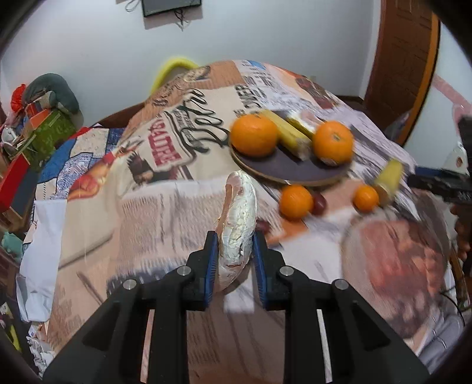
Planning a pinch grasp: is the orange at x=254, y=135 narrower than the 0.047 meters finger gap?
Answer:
no
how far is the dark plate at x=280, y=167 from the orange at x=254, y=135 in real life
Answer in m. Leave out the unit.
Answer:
0.056
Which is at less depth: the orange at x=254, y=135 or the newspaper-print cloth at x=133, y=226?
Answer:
newspaper-print cloth
